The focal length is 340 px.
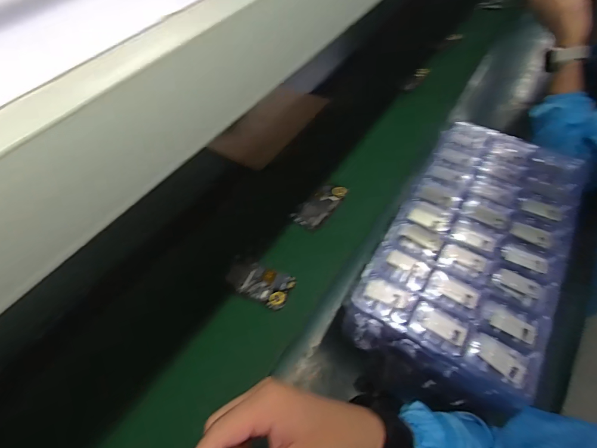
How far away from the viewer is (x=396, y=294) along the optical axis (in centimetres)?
41.3

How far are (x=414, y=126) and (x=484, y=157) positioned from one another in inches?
25.99

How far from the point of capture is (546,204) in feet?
1.583

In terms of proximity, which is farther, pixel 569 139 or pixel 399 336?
pixel 569 139

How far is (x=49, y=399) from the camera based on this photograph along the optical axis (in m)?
0.521

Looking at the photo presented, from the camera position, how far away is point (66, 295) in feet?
1.861

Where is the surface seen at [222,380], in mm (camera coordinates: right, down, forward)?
(-139, 283, 619)

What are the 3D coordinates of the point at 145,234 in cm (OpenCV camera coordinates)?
(-28.3, 2.0, 62.9)

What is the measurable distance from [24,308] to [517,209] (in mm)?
754

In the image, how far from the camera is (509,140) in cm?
55.6

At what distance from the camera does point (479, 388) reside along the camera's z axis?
37.3 cm

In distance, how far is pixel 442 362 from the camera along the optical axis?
0.377 meters

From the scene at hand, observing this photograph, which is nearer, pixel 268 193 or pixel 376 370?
pixel 376 370

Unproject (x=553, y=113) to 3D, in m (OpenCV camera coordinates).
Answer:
(0.484, -0.210, 0.647)

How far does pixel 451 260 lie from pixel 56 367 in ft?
2.017

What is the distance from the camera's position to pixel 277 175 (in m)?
0.689

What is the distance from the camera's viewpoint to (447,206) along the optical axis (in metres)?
0.493

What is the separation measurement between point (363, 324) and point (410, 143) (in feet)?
2.976

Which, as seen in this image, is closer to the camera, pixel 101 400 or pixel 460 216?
pixel 460 216

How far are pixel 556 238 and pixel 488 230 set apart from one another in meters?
0.081

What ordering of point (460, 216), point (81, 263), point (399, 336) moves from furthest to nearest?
point (81, 263), point (460, 216), point (399, 336)

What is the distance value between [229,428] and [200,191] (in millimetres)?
469

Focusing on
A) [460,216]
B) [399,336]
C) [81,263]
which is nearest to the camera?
[399,336]
